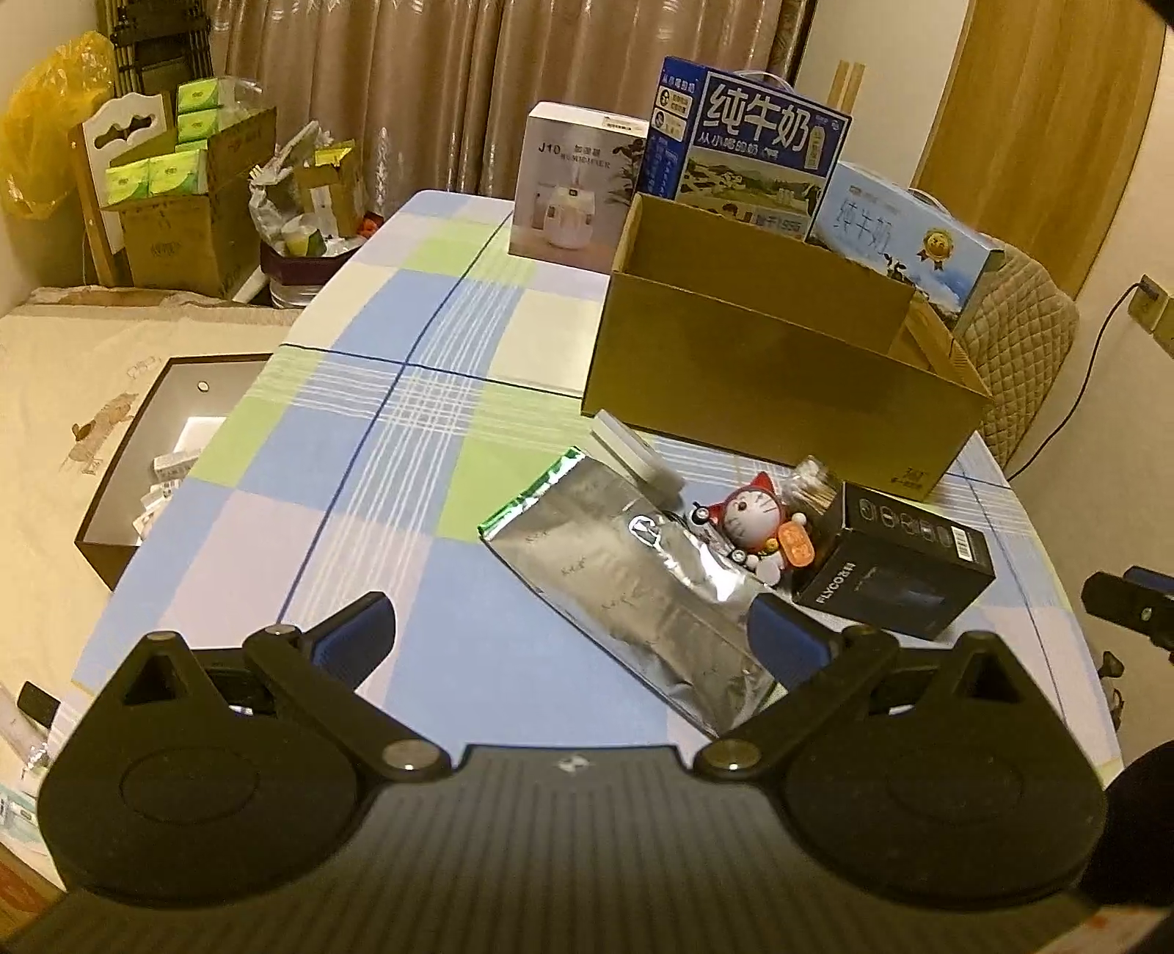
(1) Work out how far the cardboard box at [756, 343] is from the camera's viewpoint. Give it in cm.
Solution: 36 cm.
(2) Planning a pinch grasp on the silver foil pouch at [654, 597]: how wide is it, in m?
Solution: 0.08 m or so.
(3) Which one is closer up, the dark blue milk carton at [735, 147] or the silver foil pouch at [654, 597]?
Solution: The silver foil pouch, by the look of it.
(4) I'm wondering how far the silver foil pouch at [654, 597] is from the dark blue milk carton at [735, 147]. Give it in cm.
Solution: That's roughly 50 cm.
